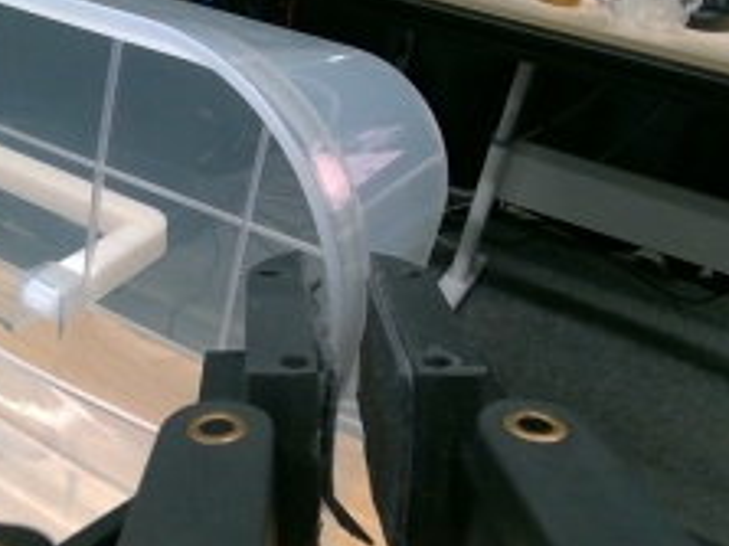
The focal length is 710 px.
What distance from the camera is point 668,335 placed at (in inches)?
68.39

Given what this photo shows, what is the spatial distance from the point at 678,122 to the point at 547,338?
0.568 m

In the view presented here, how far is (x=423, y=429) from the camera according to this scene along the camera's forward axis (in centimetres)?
8.1

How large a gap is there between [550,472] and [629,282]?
1.936 m

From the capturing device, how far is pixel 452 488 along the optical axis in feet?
0.272

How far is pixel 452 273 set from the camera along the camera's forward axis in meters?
1.711

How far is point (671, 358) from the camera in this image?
1661 mm

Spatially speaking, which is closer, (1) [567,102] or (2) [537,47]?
(2) [537,47]

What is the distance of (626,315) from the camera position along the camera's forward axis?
177.1 centimetres

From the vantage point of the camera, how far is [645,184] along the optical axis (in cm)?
150.3

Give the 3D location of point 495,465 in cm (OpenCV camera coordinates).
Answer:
(1.2, 1.9, 7.2)

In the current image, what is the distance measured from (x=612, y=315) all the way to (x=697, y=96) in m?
0.917

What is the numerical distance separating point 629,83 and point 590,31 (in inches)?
3.63

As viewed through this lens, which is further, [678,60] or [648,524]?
[678,60]

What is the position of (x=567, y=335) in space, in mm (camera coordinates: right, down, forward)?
(447, 139, 1663)

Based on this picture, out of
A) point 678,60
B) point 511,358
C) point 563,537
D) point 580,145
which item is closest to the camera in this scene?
point 563,537

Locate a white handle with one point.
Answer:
[34, 181]

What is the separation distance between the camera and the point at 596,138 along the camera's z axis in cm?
172.9
